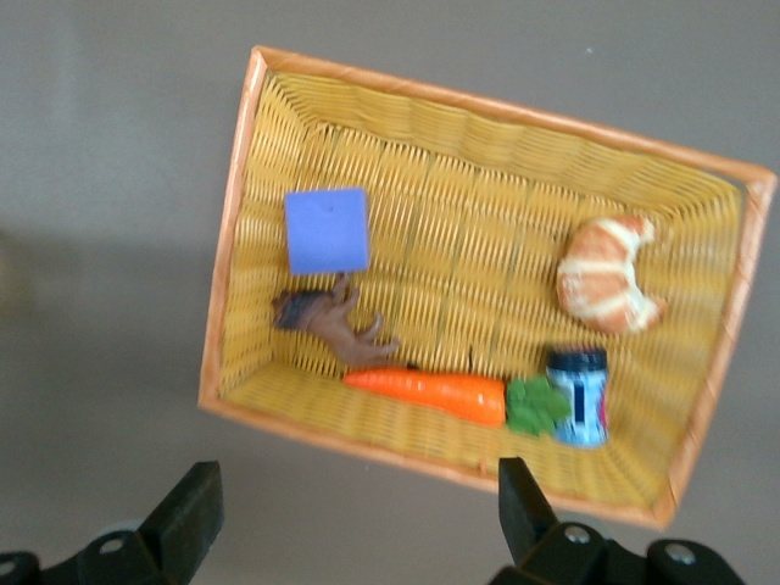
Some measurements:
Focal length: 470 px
the yellow basket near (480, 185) sideways correction - 8.9 cm to the right
forward distance from the fingertips along the gripper's axis to the yellow basket - 25.5 cm
vertical error from the gripper axis to the yellow basket, wrist view - 12.4 cm up
